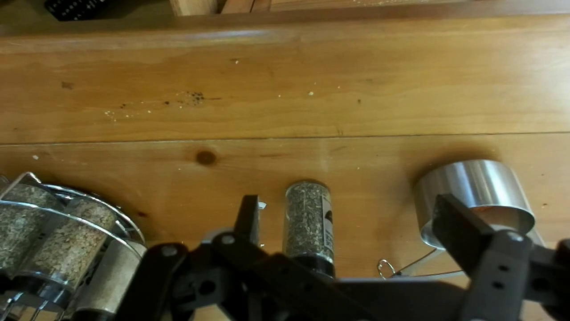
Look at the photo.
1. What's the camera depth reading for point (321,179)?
297 mm.
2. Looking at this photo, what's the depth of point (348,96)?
232 mm, roughly.
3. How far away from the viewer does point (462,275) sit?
Point (462,275) sits about 411 mm away.
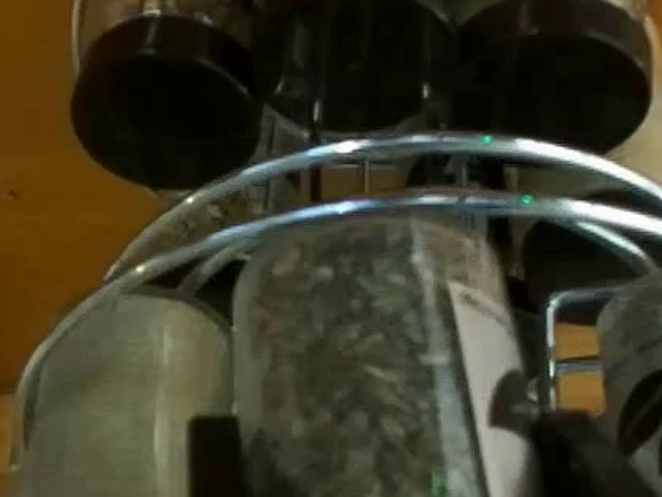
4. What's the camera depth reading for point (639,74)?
260 mm.
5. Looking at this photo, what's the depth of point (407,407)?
147 mm, roughly.
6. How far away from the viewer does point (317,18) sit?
Point (317,18) sits about 248 mm away.
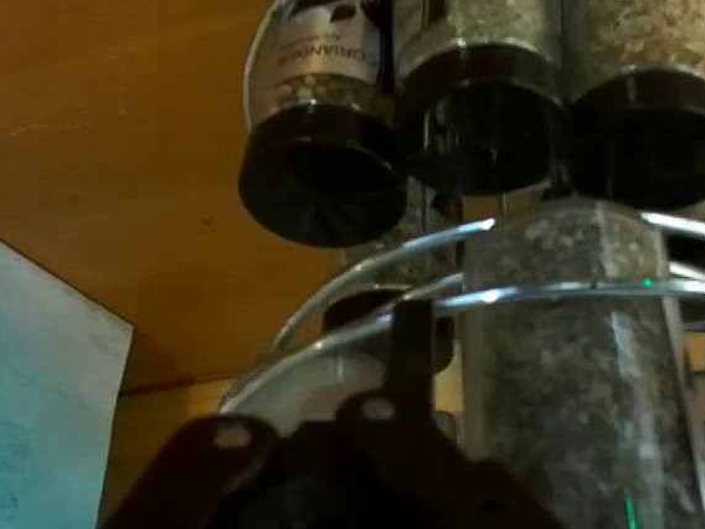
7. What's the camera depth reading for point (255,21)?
326 mm.
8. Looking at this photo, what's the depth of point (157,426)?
546 mm, roughly.
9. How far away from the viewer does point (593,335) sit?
Point (593,335) sits about 158 mm away.
